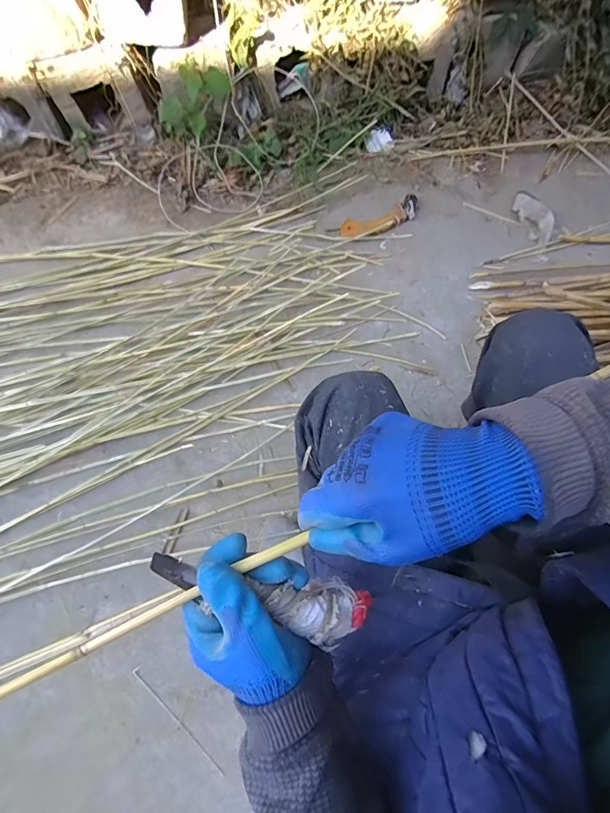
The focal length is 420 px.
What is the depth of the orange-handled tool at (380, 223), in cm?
110.6
